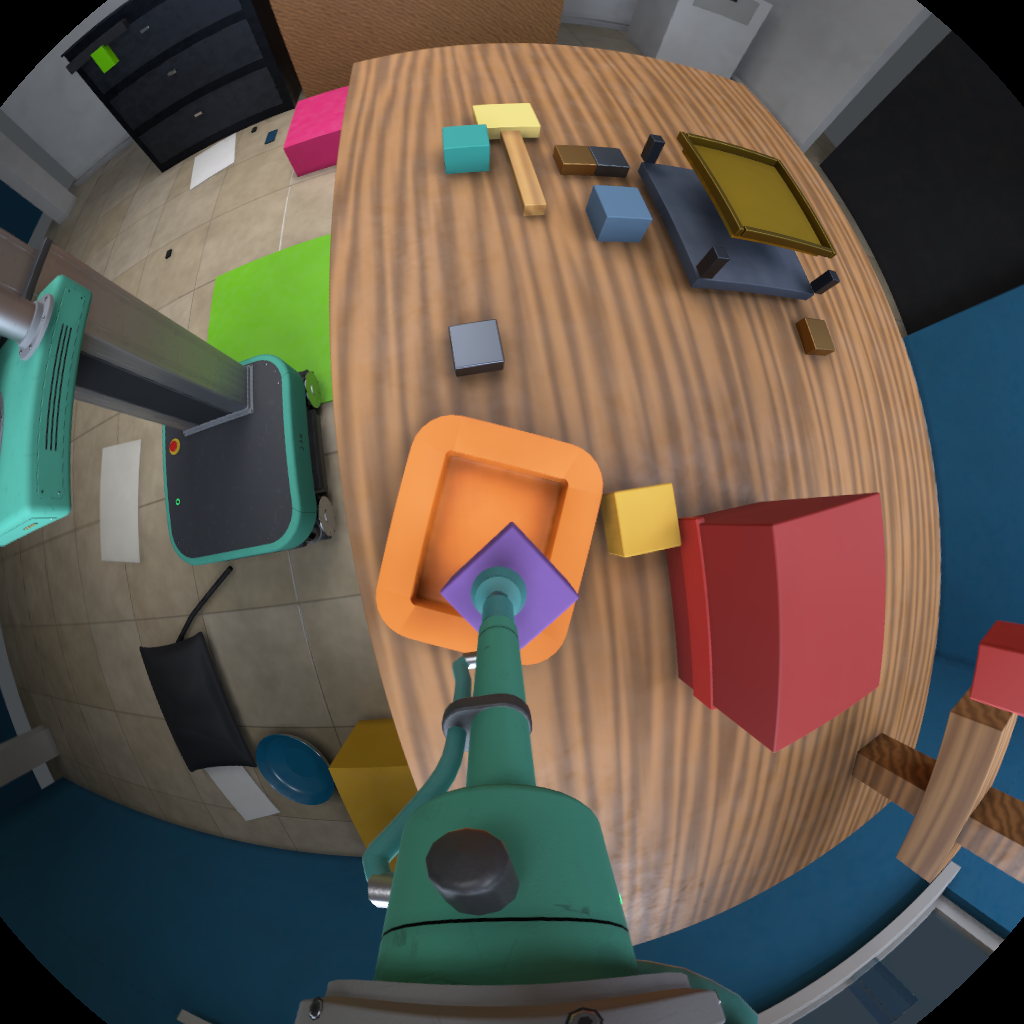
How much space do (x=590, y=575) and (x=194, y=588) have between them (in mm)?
1438

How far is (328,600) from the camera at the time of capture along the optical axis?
1125mm

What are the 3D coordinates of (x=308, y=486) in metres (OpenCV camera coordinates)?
(-0.536, -0.067, 0.941)

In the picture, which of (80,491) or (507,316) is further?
(80,491)

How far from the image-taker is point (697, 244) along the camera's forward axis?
373mm

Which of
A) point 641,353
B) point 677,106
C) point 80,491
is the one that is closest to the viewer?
point 641,353

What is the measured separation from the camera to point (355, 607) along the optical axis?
44.50 inches

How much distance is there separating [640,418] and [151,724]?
7.048 feet

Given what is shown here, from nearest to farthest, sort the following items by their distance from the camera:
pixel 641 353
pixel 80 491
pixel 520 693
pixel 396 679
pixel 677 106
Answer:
1. pixel 520 693
2. pixel 396 679
3. pixel 641 353
4. pixel 677 106
5. pixel 80 491

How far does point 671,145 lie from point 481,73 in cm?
38.5

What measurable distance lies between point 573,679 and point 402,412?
32.9cm

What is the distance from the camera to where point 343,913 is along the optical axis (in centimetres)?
76.6

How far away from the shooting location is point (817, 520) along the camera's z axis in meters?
0.218

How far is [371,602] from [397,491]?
116 millimetres

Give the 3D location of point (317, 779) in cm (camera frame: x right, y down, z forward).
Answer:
(-71.4, 98.2, 108.7)

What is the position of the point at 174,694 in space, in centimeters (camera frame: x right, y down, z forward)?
(-121.3, 65.6, 93.5)

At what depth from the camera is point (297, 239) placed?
1141mm

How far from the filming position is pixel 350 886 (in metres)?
0.912

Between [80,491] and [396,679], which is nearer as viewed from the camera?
[396,679]

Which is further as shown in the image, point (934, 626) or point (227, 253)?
point (227, 253)

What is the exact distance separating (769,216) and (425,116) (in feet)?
1.763

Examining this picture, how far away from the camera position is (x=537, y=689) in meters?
0.383

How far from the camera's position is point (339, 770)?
82.2 centimetres
